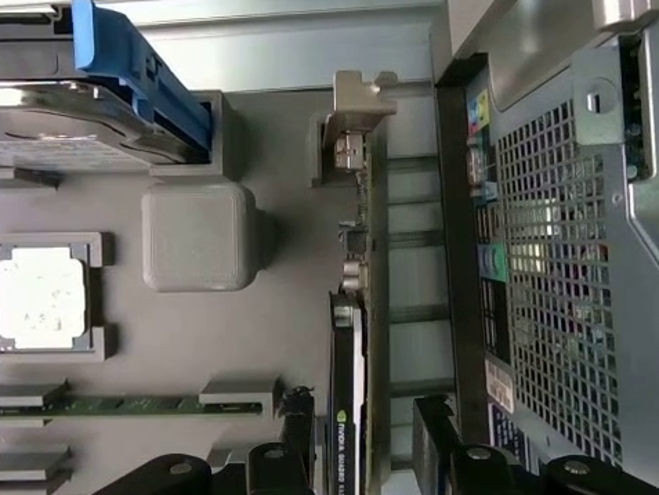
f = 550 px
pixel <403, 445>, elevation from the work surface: 0.0 centimetres.
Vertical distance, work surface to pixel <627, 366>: 14.8 centimetres.
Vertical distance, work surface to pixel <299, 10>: 0.0 centimetres.
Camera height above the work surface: 28.9 centimetres.
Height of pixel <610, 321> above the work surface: 14.0 centimetres.
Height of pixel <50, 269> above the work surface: 2.2 centimetres.
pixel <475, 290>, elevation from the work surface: 1.7 centimetres.
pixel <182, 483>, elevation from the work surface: 19.5 centimetres.
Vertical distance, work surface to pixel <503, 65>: 6.0 centimetres.
